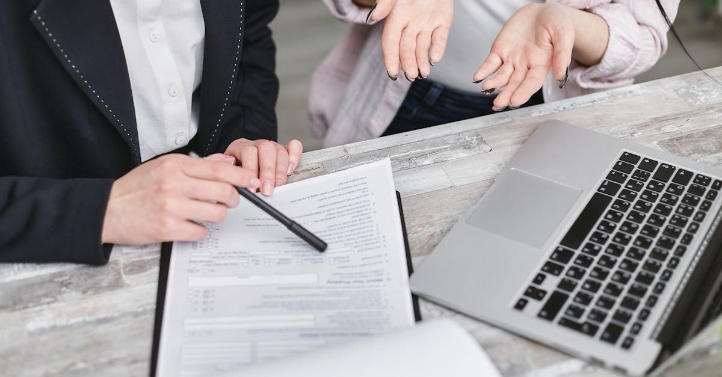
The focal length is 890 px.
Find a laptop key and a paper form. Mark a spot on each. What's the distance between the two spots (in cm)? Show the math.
Laptop key: at (586, 220), depth ≈ 80.7 cm
Paper form: at (289, 276), depth ≈ 77.0 cm
Difference in the image plane ≈ 26.9 cm
Depth difference = 80.7 - 77.0 = 3.7 cm
Straight-line distance = sqrt(difference in the image plane^2 + depth difference^2) = sqrt(26.9^2 + 3.7^2) = 27.2 cm
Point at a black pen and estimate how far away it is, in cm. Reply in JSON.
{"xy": [281, 216], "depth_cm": 80.0}
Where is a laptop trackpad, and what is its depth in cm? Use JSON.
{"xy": [524, 208], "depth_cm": 82.7}
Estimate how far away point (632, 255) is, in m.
0.769
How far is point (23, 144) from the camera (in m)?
0.934
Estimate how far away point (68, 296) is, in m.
0.764
